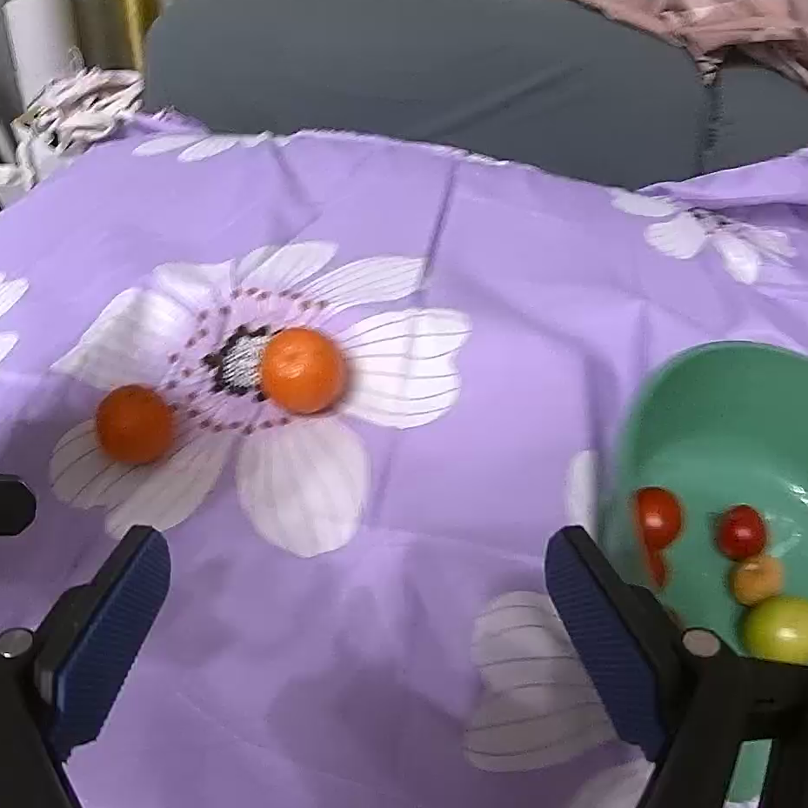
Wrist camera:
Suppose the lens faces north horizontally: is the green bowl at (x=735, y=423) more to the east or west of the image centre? east
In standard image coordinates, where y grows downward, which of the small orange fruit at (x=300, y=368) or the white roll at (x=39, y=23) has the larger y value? the small orange fruit
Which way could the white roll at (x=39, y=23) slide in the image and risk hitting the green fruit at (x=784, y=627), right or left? right
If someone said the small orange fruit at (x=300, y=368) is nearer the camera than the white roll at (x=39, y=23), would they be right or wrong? right
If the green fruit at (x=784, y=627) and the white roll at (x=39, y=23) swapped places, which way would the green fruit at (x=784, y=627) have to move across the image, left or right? left
